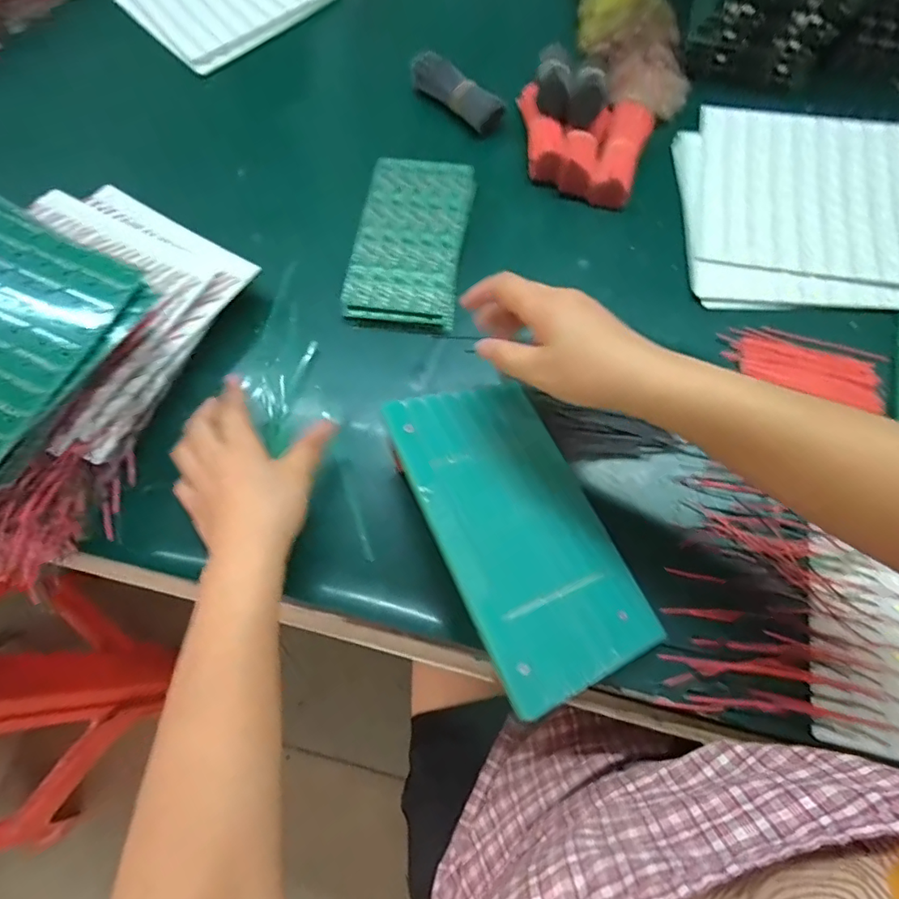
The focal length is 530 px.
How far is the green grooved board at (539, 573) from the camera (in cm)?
39.7
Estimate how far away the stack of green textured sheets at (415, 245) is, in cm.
53.8
